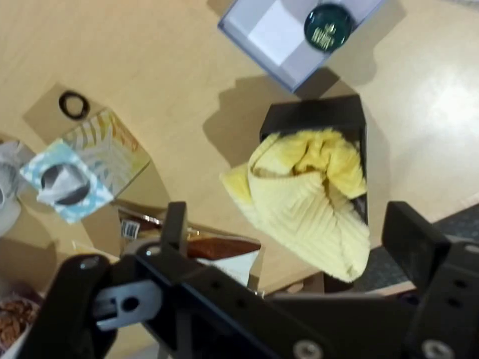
The estimated width of the yellow towel is 13.5 cm.
Along its longest axis, the yellow towel measures 20.8 cm.
